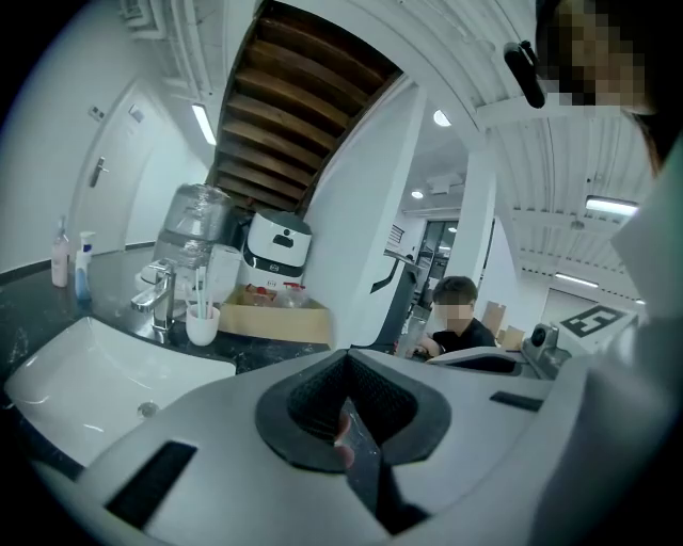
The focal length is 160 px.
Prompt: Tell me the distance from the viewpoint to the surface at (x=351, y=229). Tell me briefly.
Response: The surface at (x=351, y=229) lies at roughly 40.8 inches from the camera.

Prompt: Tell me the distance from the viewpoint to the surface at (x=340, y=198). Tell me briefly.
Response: The surface at (x=340, y=198) lies at roughly 53.0 inches from the camera.

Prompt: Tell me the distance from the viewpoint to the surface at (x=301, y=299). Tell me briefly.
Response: The surface at (x=301, y=299) lies at roughly 45.3 inches from the camera.

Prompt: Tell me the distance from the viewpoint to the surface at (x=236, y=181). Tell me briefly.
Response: The surface at (x=236, y=181) lies at roughly 70.0 inches from the camera.

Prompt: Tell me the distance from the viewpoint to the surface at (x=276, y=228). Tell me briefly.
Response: The surface at (x=276, y=228) lies at roughly 46.9 inches from the camera.

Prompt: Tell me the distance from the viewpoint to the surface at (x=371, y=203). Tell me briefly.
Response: The surface at (x=371, y=203) lies at roughly 36.1 inches from the camera.

